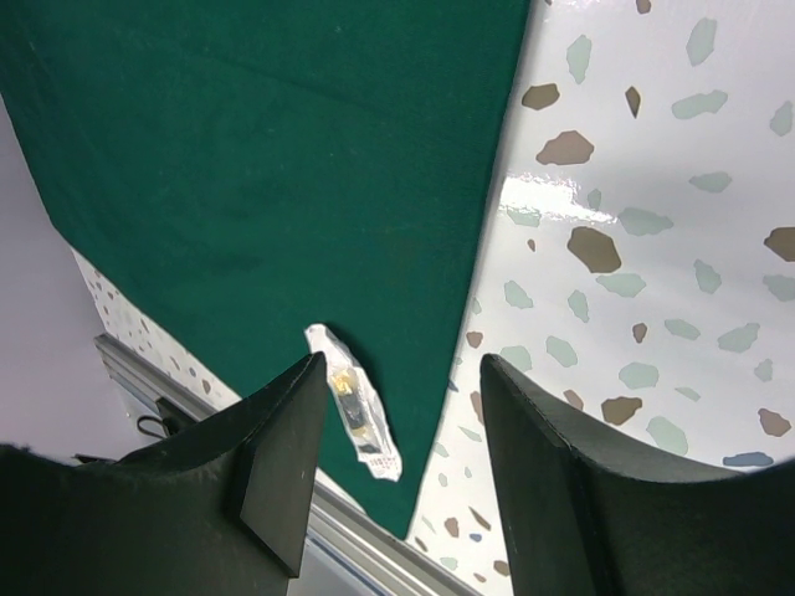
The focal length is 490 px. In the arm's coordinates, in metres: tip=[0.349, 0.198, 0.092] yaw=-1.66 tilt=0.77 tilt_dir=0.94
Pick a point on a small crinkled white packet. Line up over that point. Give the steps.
Small crinkled white packet: at (360, 406)
Where the gripper would land: (529, 275)
Offset right in the picture ≈ -0.100 m
Offset up in the picture ≈ -0.123 m
Picture right, in the arm's axes = (cos(yaw), sin(yaw)) = (cos(-1.66), sin(-1.66)) = (-0.089, -0.996)
Picture up, in the arm's axes = (-sin(yaw), cos(yaw)) = (0.996, -0.089)
Move = offset right × picture right + offset up × picture up = -0.100 × (-0.089, -0.996) + (-0.123) × (0.996, -0.089) = (-0.114, 0.111) m
Target = tip + move = (0.349, 0.198) + (-0.114, 0.111) = (0.235, 0.309) m
Length of the move = √((-0.114)² + 0.111²) = 0.159 m
Already lined up (within 0.02 m)? 0.159 ≥ 0.02, so no
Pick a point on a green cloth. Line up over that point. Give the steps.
Green cloth: at (268, 167)
Where the gripper would land: (529, 275)
Offset right in the picture ≈ -0.165 m
Offset up in the picture ≈ 0.021 m
Picture right, in the arm's axes = (cos(yaw), sin(yaw)) = (cos(-1.66), sin(-1.66)) = (-0.089, -0.996)
Picture up, in the arm's axes = (-sin(yaw), cos(yaw)) = (0.996, -0.089)
Move = offset right × picture right + offset up × picture up = -0.165 × (-0.089, -0.996) + 0.021 × (0.996, -0.089) = (0.036, 0.162) m
Target = tip + move = (0.349, 0.198) + (0.036, 0.162) = (0.385, 0.360) m
Length of the move = √(0.036² + 0.162²) = 0.166 m
Already lined up (within 0.02 m)? 0.166 ≥ 0.02, so no
